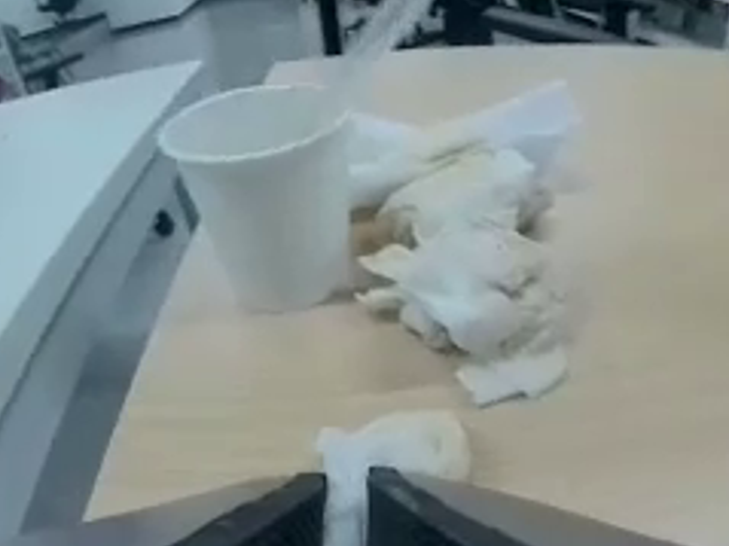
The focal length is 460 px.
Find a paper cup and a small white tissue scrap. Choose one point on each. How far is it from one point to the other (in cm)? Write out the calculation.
Paper cup: at (224, 135), depth ≈ 18.2 cm
Small white tissue scrap: at (440, 449), depth ≈ 12.2 cm
Gap in the image plane ≈ 12.7 cm
Depth gap = 18.2 − 12.2 = 6.0 cm
Distance = √(gap in the image plane² + depth gap²) = √(12.7² + 6.0²) = 14.0 cm
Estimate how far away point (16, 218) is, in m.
0.267
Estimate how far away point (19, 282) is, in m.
0.211
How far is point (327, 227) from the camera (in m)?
0.169
